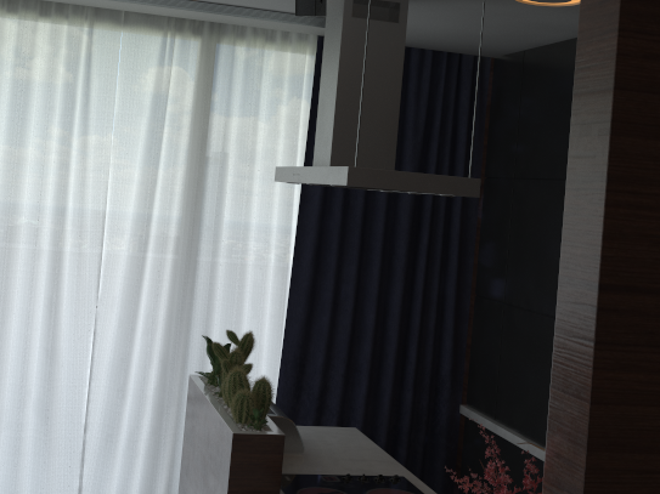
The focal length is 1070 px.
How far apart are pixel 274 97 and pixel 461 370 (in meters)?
1.71

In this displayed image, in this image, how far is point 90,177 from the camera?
5132 millimetres

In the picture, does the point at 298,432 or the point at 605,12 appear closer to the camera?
the point at 605,12

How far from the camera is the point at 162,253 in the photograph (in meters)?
5.21

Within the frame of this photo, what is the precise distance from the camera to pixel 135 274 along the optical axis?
5.15 metres

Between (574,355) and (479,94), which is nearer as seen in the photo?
(574,355)

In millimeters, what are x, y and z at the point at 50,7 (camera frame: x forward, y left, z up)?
(5030, 1336, 1141)

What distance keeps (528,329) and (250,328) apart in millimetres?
1367

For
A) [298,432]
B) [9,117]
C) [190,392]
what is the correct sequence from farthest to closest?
[9,117] → [190,392] → [298,432]

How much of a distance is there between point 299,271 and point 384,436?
935mm

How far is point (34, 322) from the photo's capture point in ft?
16.7

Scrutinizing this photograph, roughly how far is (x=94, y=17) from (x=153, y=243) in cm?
113

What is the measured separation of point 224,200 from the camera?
533cm

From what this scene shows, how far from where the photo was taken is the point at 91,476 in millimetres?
5230

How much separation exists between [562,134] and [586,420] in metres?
3.49

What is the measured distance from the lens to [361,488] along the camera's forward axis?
3.82 meters

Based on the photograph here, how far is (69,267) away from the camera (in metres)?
5.14

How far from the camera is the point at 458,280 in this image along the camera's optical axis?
559 centimetres

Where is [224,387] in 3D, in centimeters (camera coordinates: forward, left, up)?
(375, 36, -48)

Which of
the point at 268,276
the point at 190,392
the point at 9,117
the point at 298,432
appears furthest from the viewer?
the point at 268,276

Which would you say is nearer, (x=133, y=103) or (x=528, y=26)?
(x=528, y=26)

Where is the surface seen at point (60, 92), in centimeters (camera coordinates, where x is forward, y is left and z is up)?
(507, 129, 74)

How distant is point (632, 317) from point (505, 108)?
13.2 ft
